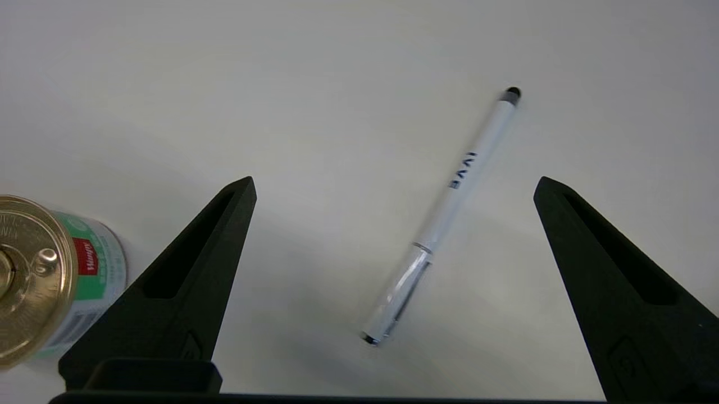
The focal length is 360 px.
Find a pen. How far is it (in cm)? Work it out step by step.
Pixel: (443, 216)
Edge pixels: (368, 343), (517, 88)
Size in the image = sqrt((517 - 368)**2 + (343 - 88)**2) = 295 px
Actual size ~ 17.3 cm
Depth = focal length * actual size / size in the image = 360 * 17.3 / 295 = 21.1 cm
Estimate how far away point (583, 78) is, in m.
0.229
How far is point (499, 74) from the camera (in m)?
0.230
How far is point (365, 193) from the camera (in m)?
0.210
